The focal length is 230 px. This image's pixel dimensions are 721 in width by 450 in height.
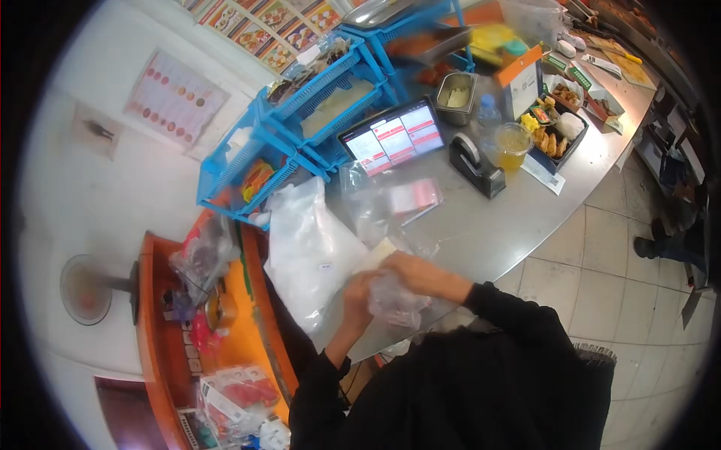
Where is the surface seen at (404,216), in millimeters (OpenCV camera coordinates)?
(81, -43, 582)

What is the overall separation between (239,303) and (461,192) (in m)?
0.959

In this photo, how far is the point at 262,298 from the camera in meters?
0.830

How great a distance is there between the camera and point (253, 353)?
0.800 metres

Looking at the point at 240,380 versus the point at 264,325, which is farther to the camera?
the point at 264,325

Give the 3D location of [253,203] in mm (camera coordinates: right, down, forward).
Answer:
(-361, -95, 635)

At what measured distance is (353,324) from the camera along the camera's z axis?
14.64 inches

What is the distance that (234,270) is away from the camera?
90.0cm

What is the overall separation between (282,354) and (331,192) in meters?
0.621

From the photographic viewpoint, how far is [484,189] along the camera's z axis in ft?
1.629

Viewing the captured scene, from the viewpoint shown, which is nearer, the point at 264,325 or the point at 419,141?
the point at 419,141

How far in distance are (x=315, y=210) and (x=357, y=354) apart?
0.410m

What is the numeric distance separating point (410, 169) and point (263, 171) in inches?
17.50

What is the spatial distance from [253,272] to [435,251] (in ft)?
2.386

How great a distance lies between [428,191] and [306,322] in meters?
0.496

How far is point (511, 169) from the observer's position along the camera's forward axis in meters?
0.495

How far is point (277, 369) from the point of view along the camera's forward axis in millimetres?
675

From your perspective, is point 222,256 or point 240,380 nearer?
point 240,380

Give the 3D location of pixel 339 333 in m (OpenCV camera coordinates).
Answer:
(-0.057, 0.172, 0.374)

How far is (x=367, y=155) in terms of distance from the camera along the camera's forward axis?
0.605 m

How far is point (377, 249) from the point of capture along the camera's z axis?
47.4 cm
